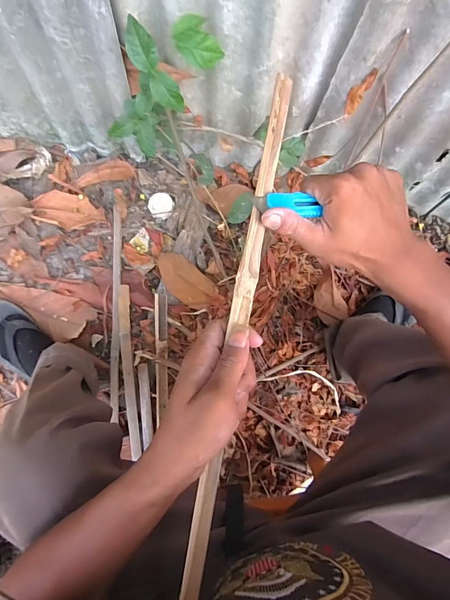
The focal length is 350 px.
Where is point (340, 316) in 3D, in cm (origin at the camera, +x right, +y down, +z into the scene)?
(26.9, 4.1, 82.5)

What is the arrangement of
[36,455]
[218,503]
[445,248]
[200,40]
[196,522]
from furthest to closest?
[445,248], [200,40], [218,503], [36,455], [196,522]

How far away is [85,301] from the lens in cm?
78.5

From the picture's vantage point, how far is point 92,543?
0.259 m

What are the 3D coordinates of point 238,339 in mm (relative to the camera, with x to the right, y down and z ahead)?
(11, 32, 274)

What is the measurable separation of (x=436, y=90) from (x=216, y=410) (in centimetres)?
63.8

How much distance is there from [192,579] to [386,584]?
16.3 cm

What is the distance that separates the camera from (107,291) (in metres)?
0.773

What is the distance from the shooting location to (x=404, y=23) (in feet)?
1.661

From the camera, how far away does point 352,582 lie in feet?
0.955

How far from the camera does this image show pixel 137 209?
833 mm

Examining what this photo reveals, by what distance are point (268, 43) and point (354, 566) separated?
71.4 centimetres

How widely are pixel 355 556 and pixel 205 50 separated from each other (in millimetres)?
663

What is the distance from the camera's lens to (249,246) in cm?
29.4

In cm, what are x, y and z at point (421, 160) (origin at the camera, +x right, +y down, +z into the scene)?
(40.0, -28.0, 74.4)

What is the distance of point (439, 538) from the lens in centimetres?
37.8

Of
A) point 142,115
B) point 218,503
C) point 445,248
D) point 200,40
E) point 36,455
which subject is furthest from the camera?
point 445,248

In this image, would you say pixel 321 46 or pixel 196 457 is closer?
pixel 196 457

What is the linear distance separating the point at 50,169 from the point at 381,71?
68.8 centimetres

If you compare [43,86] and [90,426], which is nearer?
[90,426]

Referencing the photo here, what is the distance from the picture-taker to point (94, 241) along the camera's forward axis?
2.638ft

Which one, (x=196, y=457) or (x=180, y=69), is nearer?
(x=196, y=457)

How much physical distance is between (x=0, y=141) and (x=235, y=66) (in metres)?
0.564
